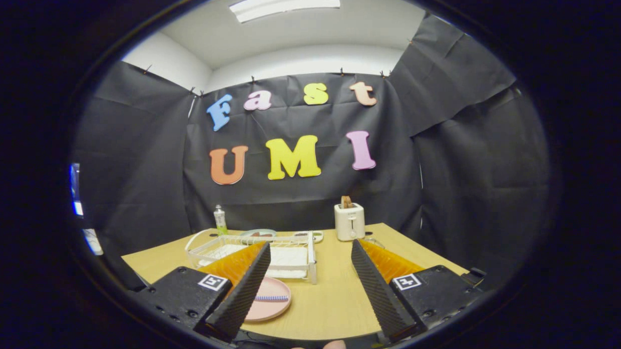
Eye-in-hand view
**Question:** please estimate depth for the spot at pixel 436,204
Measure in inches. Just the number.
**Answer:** 30.7

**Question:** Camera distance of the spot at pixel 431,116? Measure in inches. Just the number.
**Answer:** 28.9

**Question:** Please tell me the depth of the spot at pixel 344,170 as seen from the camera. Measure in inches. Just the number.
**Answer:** 41.2

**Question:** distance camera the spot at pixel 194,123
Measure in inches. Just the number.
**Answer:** 42.7

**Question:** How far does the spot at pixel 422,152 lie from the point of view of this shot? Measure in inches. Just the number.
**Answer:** 36.4

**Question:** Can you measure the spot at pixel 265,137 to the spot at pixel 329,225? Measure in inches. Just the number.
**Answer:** 32.3

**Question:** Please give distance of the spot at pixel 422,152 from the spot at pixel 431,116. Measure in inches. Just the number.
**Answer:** 12.4

